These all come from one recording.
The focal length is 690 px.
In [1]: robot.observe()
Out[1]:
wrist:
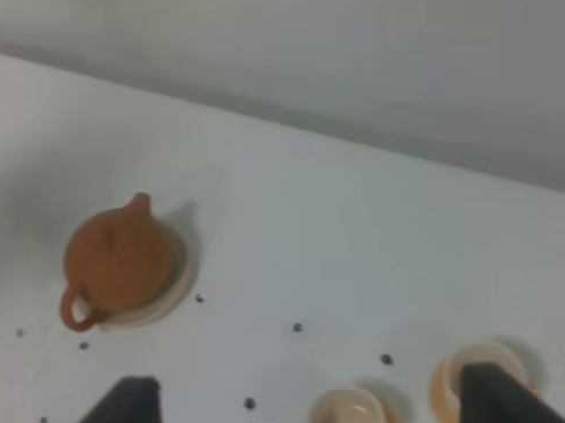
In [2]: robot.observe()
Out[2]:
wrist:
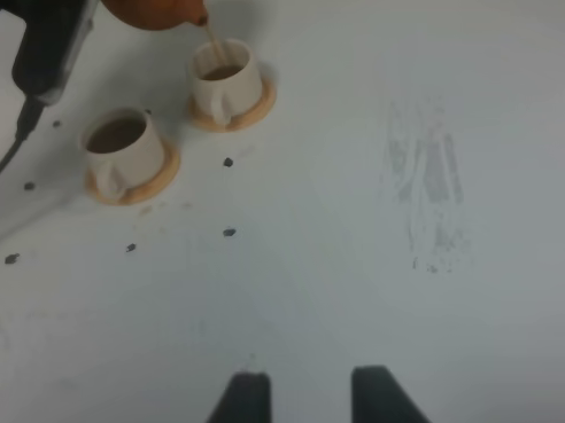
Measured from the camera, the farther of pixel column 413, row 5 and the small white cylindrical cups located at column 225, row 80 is pixel column 413, row 5.
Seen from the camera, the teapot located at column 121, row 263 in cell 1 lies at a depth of 56.7 centimetres.
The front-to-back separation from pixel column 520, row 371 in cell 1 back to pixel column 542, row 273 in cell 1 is 8.2 centimetres.
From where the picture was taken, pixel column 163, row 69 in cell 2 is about 63.1 centimetres away.
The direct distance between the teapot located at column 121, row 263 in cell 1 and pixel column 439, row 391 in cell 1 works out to 27.0 centimetres.
